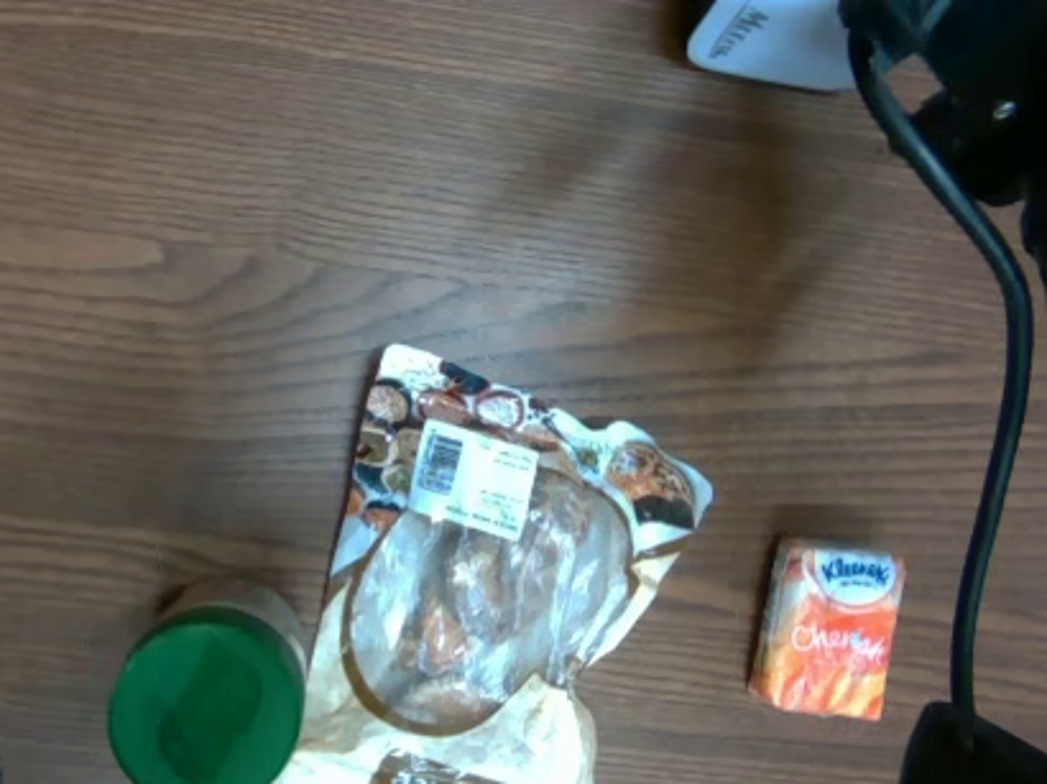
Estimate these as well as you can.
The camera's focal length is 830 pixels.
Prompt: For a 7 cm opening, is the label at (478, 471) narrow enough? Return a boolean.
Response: true

